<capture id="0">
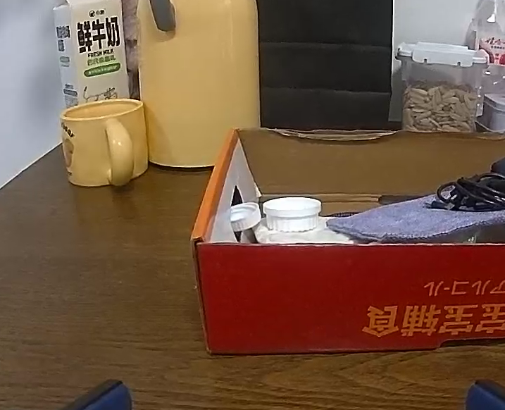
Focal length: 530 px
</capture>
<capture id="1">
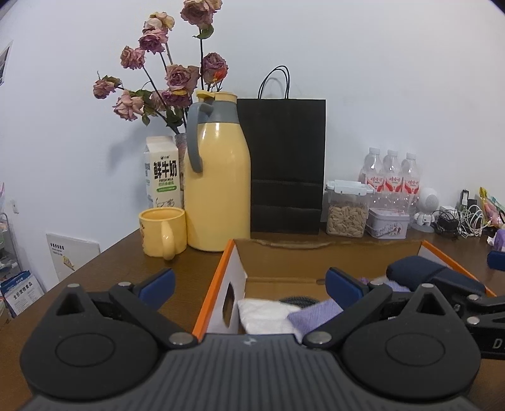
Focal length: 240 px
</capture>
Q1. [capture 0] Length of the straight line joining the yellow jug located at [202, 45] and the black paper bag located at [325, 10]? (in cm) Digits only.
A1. 20

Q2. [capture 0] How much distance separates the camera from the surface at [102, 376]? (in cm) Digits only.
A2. 28

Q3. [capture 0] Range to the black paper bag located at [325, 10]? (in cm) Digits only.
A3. 65

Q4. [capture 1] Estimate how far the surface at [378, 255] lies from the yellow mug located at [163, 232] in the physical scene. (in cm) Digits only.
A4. 36

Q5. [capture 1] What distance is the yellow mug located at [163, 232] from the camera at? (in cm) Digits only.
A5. 39

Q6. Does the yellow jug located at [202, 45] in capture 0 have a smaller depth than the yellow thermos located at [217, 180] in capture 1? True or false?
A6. False

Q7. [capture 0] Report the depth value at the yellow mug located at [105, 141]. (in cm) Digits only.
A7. 53

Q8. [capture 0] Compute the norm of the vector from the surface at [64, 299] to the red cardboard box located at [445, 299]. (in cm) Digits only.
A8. 25

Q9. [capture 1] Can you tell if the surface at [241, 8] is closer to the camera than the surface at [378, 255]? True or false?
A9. False

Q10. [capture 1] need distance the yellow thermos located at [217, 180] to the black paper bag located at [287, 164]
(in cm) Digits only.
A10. 20

